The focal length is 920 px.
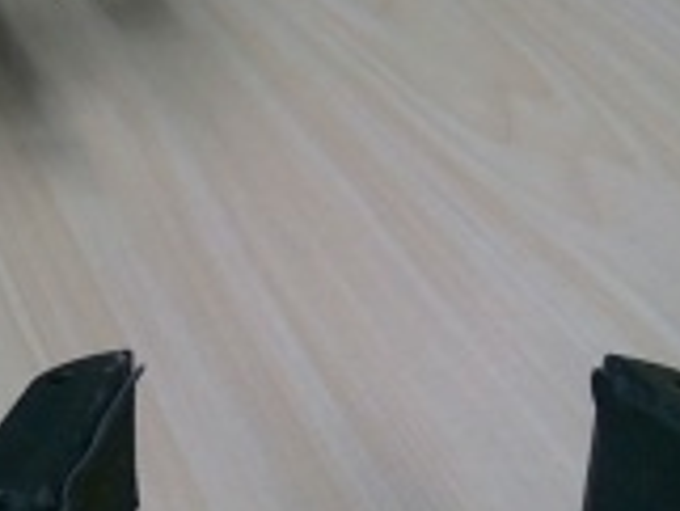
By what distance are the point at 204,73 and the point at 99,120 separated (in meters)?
0.041

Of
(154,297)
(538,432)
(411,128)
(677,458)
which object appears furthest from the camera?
(411,128)

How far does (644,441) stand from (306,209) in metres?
0.197

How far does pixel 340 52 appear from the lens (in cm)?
32.9

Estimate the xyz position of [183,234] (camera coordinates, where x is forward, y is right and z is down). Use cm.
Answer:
(28.1, -4.8, -0.6)

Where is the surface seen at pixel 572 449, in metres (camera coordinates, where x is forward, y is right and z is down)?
(0.218, 0.054, 0.046)

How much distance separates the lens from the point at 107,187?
0.301m

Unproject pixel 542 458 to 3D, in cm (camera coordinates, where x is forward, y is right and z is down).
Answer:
(21.8, 4.8, 4.8)

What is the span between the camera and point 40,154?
0.316m

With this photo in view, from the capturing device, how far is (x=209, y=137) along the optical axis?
0.310 meters

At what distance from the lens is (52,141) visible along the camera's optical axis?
32.0 centimetres

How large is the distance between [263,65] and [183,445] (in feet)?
0.501

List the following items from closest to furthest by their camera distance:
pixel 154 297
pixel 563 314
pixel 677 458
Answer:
pixel 677 458 < pixel 563 314 < pixel 154 297

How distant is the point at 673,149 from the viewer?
27.8 centimetres

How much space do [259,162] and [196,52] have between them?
0.220 feet

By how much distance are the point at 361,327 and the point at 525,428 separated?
0.052 metres

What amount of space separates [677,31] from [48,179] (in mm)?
211

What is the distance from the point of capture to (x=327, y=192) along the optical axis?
11.22 inches

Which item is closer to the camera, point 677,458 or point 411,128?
point 677,458

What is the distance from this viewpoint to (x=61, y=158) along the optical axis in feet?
1.028

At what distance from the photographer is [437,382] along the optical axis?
0.235 meters

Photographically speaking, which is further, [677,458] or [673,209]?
[673,209]

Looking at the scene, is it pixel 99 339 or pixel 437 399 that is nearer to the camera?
pixel 437 399
